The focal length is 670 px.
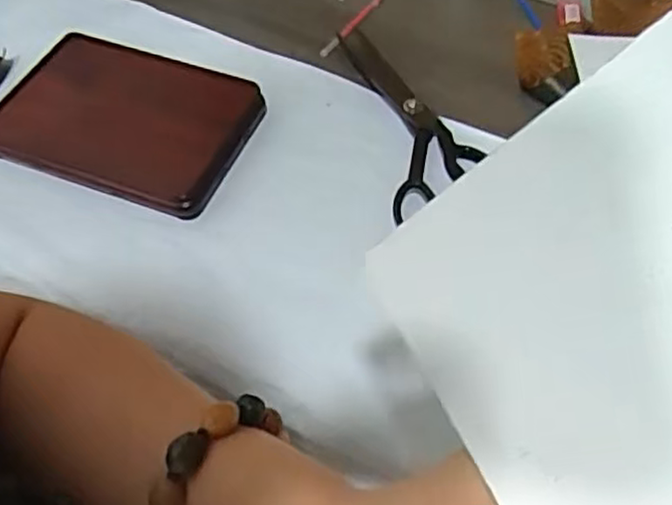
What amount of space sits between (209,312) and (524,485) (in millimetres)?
305

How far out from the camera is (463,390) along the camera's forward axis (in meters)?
0.20

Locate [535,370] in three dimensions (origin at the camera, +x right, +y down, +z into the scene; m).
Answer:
(0.054, 0.032, 0.185)

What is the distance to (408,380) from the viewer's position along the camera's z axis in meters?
0.43

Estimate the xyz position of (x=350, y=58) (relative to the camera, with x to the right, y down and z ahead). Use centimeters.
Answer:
(1.3, -17.5, 60.1)

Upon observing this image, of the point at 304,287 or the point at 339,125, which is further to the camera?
the point at 339,125

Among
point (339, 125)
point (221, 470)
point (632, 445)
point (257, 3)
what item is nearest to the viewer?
point (632, 445)

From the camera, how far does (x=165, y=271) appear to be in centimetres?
48.4

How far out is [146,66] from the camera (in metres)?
0.56

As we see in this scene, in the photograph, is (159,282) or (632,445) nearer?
(632,445)

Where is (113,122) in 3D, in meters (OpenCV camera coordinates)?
(-0.170, -0.100, 0.516)

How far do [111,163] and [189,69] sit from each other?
11.6 centimetres

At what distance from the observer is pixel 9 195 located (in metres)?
0.52

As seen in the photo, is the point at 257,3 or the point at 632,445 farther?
the point at 257,3

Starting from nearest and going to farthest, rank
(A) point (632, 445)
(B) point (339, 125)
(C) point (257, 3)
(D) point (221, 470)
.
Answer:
1. (A) point (632, 445)
2. (D) point (221, 470)
3. (B) point (339, 125)
4. (C) point (257, 3)

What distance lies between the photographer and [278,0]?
66.6cm

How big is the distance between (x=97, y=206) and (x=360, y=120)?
0.22 m

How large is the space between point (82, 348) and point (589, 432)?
236mm

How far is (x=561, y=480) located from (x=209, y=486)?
0.13 m

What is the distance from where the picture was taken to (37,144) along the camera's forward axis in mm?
505

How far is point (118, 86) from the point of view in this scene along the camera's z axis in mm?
536

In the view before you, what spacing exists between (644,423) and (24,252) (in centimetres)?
44.8

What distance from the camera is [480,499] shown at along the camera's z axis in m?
0.20
